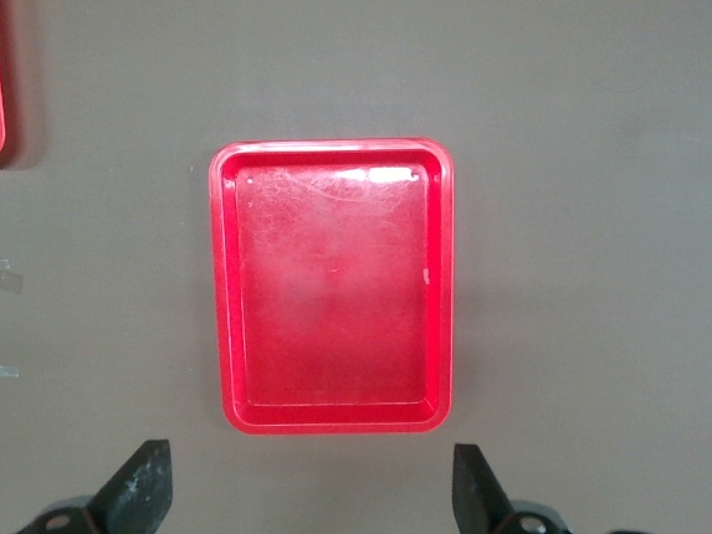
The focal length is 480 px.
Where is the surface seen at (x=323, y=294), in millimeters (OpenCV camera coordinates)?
(-38, 33, 567)

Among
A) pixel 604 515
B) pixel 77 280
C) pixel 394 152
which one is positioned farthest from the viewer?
pixel 604 515

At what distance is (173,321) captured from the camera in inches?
22.52

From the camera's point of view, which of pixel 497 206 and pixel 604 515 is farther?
pixel 604 515

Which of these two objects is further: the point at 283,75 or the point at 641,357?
the point at 641,357

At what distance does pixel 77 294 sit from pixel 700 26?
77.1 cm

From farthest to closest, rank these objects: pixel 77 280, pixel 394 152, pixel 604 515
pixel 604 515 → pixel 77 280 → pixel 394 152

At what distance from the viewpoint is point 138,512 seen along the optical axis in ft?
0.409

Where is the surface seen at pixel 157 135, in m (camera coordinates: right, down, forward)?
(-0.227, -0.150, 0.547)

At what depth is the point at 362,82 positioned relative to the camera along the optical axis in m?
0.541

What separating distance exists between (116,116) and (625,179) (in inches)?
23.07

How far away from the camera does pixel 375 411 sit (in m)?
0.571

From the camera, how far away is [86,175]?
1.808ft

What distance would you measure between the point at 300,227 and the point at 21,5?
1.285ft

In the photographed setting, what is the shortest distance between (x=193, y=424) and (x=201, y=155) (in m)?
0.326

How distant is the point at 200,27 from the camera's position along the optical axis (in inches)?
20.99

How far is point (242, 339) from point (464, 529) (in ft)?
1.525

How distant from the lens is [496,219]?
55.9 cm

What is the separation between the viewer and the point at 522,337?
57.5cm

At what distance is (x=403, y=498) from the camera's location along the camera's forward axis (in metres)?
0.600

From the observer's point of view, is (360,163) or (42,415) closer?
(360,163)

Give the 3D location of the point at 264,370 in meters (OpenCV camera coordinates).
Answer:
(-0.111, 0.126, 0.577)

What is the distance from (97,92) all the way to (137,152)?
0.078 meters
